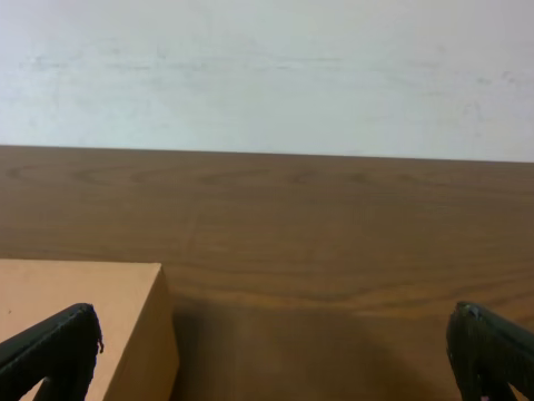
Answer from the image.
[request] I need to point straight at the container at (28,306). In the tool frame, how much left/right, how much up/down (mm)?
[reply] Left: 135 millimetres and down: 67 millimetres
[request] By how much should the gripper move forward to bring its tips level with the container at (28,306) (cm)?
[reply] About 8.4 centimetres
